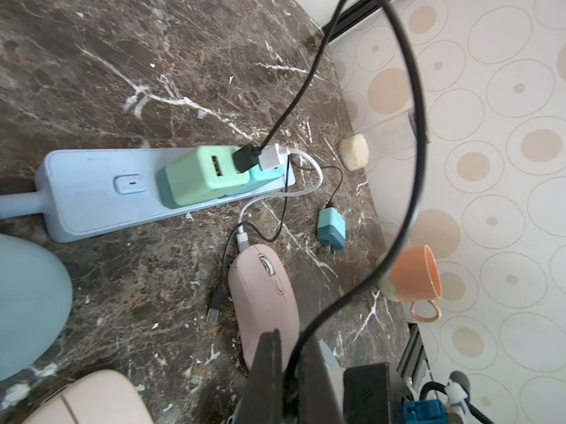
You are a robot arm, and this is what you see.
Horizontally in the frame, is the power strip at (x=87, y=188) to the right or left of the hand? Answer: Left.
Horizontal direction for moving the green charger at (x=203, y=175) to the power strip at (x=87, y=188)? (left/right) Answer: Left.
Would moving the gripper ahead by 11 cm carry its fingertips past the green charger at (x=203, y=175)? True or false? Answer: True.
